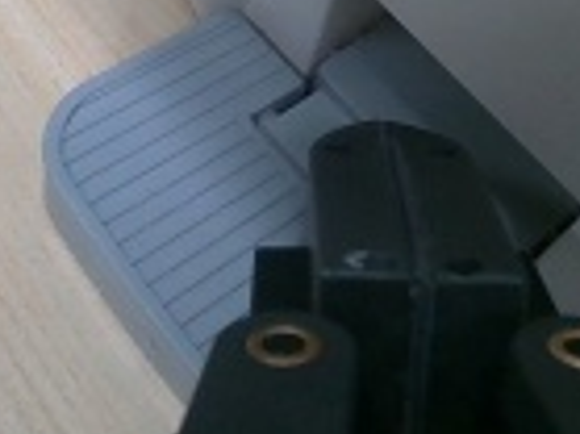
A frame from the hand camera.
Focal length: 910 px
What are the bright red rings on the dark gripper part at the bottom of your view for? The rings there are brass or gold-coloured rather than bright red, and I can't tell from the photo what they're for.
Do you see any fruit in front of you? No, there's no fruit in view.
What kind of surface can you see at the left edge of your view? It's a light, pale beige surface with a wood-like grain.
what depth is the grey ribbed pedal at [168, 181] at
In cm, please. Around 11.4 cm.
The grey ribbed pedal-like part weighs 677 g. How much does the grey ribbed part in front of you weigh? It weighs 677 g.
